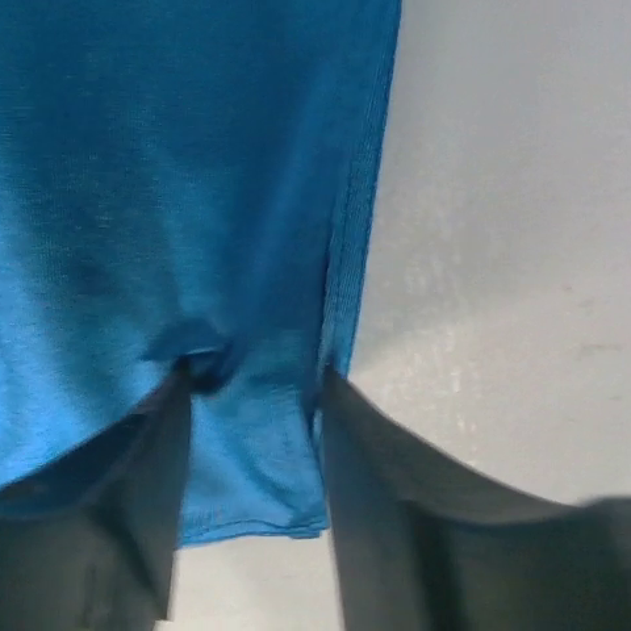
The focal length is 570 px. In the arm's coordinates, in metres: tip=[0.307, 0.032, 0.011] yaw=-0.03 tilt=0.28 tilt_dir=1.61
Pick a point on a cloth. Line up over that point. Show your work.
Cloth: pixel (21, 180)
Going straight down, the gripper lands at: (255, 375)
Offset right in the image ≈ -0.049 m
Offset up in the image ≈ 0.055 m
Image right, in the arm's axes = (cos(yaw), sin(yaw)) = (cos(-0.03), sin(-0.03)) = (1.000, -0.030)
Image up, in the arm's axes = (-sin(yaw), cos(yaw)) = (0.030, 1.000)
Move = offset right × image right + offset up × image up = -0.049 × (1.000, -0.030) + 0.055 × (0.030, 1.000) = (-0.047, 0.056) m
Target = tip + move = (0.307, 0.032) + (-0.047, 0.056) = (0.260, 0.088) m
Length of the move = √((-0.047)² + 0.056²) = 0.073 m
Lined up to begin with (within 0.02 m)? 0.073 ≥ 0.02, so no
